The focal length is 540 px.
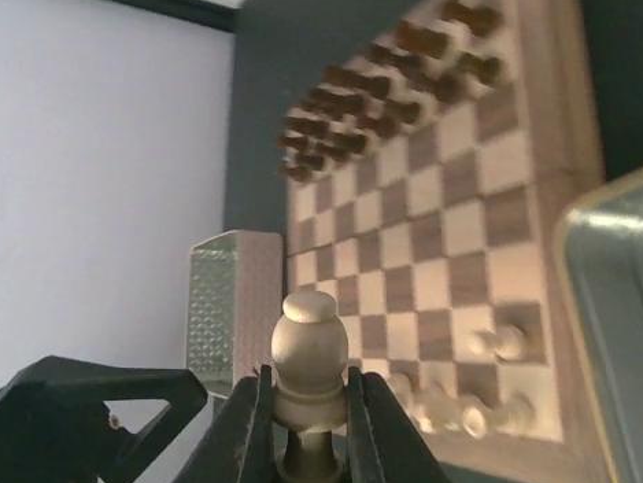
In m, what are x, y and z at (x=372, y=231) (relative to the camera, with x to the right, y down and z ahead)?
(0.036, -0.008, 0.385)

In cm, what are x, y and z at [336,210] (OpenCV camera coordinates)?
(1.2, -2.5, 42.9)

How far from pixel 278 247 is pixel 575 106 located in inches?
13.98

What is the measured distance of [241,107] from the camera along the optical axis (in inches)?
28.04

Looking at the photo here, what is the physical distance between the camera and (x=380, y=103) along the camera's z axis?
384 mm

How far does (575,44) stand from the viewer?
0.271m

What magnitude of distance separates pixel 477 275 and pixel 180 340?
1.865 ft

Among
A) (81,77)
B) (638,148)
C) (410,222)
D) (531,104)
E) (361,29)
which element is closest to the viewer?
(638,148)

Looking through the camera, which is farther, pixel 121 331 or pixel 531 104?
pixel 121 331

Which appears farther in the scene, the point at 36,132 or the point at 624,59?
the point at 36,132

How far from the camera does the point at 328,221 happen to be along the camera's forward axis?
0.439m

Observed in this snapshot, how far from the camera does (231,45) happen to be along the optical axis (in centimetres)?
84.6

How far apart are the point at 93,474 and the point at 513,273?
219 millimetres

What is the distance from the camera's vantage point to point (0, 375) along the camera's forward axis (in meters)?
0.656

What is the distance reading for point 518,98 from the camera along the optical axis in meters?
0.279

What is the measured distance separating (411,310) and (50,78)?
623mm

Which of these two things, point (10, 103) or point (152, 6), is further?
point (152, 6)

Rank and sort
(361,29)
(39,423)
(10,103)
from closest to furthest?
(39,423) → (361,29) → (10,103)

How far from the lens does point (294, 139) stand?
47.2cm

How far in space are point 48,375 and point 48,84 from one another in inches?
24.29

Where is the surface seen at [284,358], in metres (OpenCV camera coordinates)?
(-0.006, 0.018, 0.083)

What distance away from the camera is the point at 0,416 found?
0.678ft

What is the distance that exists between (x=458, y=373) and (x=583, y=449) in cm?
7.7
